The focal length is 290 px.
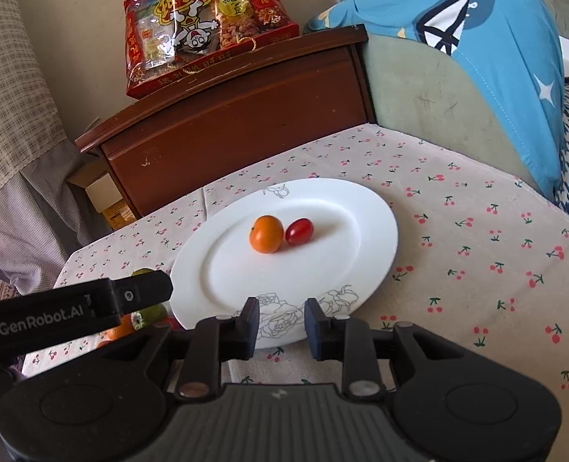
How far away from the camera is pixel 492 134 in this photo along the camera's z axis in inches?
8.47

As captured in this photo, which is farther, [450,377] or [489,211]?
[489,211]

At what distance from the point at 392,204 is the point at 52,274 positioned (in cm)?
63.7

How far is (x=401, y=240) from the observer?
22.0 centimetres

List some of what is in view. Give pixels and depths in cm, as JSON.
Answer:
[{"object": "white plate", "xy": [221, 282], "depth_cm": 24.1}, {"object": "red cherry tomato", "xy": [299, 231], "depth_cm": 24.7}]

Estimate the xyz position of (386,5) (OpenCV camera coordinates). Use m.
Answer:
(0.129, -0.283, 0.264)

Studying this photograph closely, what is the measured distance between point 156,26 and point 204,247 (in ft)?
1.75

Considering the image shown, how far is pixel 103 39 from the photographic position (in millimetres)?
579

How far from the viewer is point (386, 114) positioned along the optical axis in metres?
0.42

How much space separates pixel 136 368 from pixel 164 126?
1.370 ft

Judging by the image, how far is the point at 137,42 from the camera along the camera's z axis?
19.36 inches

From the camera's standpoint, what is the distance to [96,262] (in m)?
0.36

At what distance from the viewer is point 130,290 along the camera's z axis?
0.388 feet

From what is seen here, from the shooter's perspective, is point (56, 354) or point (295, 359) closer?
point (295, 359)

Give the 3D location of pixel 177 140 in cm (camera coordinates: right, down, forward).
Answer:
(-16.6, -14.2, 41.4)

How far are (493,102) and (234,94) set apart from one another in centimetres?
34.3

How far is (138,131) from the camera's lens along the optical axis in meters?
0.39

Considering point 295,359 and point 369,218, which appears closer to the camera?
point 295,359
